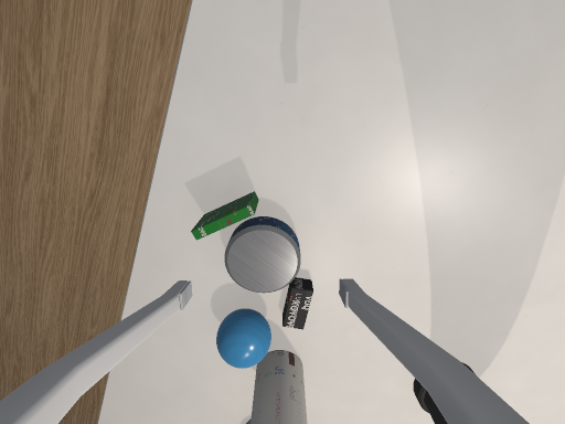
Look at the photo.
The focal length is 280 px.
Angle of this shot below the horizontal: 71°
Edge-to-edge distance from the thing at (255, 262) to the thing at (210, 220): 1.5cm
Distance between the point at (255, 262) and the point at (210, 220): 6.8cm
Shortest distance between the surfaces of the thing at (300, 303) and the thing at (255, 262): 0.9cm
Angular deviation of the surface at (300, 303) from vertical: 90°
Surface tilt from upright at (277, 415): 0°
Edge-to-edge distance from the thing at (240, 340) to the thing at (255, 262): 3.2cm
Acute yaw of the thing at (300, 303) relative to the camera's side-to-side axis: 79°
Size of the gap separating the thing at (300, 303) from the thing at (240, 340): 1.5cm
